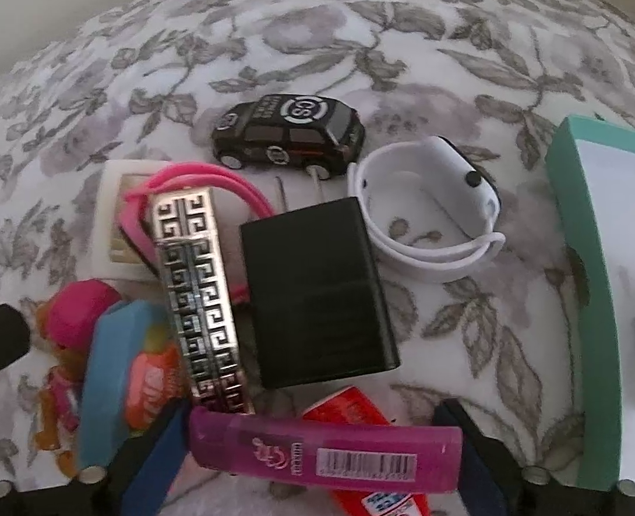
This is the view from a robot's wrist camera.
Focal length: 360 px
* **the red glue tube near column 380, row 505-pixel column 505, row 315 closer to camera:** the red glue tube near column 380, row 505
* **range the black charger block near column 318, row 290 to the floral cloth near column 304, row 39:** 184 mm
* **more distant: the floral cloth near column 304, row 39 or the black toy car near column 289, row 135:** the floral cloth
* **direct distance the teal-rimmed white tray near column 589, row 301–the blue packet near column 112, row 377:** 168 mm
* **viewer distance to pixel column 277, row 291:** 102 mm
